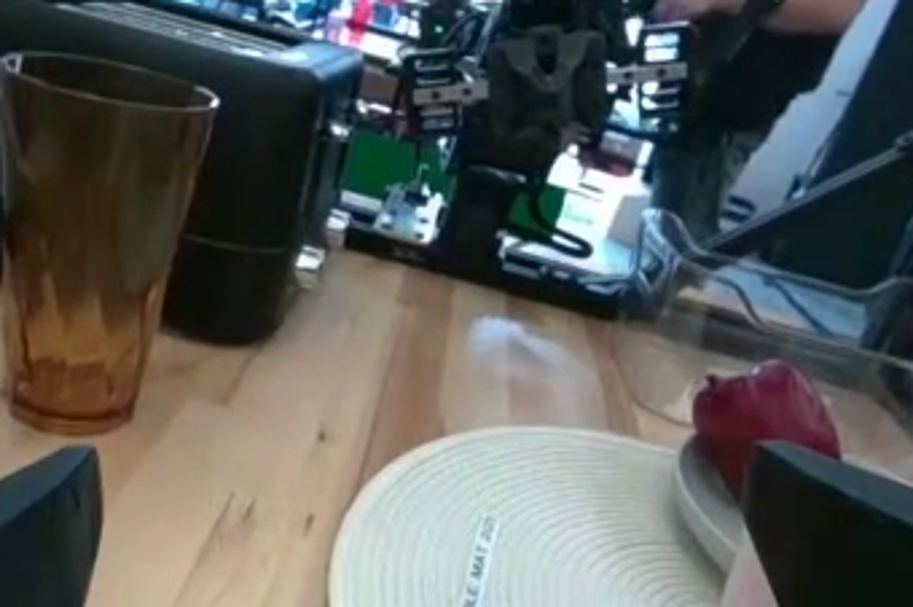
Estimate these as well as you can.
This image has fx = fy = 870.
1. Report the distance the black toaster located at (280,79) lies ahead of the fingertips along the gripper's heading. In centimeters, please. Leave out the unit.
40.9
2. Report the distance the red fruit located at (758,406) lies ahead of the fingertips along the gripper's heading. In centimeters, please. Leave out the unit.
33.2
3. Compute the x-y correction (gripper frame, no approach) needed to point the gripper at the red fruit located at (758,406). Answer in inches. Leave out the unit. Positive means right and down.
[8.4, 5.6]
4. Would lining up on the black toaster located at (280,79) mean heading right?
No
